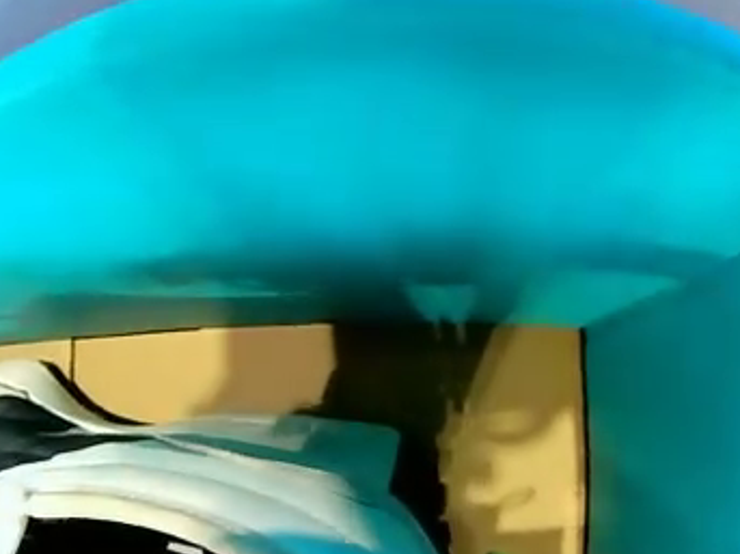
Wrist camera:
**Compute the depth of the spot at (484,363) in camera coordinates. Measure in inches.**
around 6.2 in

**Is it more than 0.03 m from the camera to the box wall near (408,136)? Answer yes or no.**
yes

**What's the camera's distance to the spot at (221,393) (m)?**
around 0.161 m

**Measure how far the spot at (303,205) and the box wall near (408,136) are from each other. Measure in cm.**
around 2.5 cm

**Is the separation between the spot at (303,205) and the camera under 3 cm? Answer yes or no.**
no

